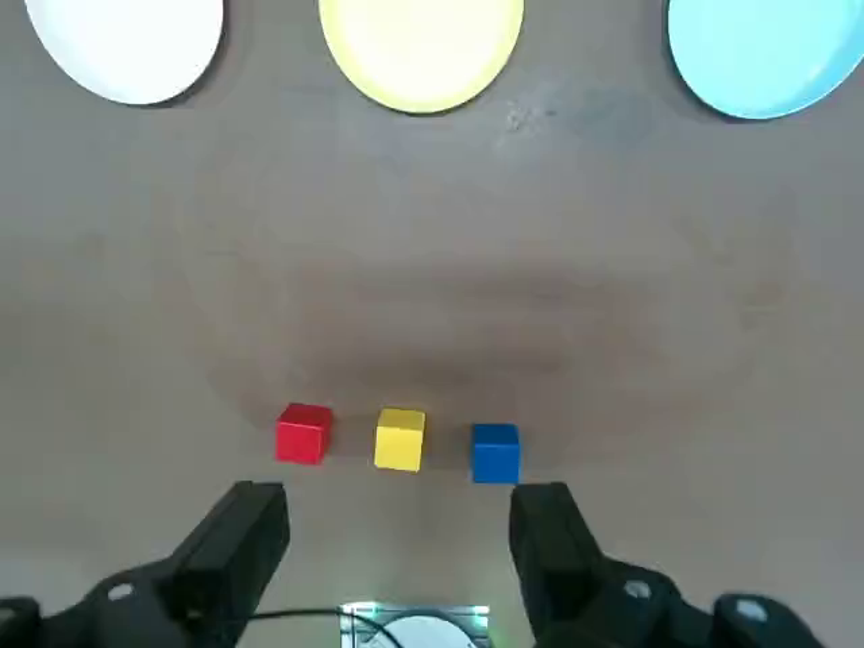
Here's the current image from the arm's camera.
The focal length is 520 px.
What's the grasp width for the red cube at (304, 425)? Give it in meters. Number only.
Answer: 0.056
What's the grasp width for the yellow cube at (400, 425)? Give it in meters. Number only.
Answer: 0.048
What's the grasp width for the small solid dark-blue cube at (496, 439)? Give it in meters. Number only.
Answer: 0.049
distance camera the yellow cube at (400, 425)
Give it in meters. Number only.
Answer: 0.561
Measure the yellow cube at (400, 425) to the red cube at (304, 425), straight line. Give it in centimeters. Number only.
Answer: 10.1
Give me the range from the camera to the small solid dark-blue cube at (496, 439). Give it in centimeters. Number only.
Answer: 56.8
